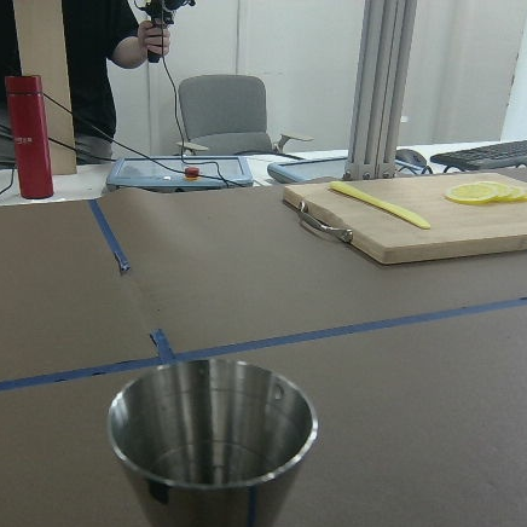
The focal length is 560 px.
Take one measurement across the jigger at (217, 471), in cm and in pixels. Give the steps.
True size: about 4.3 cm
Edge pixels: (108, 420), (282, 502)
Apparent size = sqrt((282 - 108)^2 + (502 - 420)^2) = 192 px
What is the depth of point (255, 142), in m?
2.54
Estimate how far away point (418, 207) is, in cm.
63.8
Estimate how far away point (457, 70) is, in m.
2.54
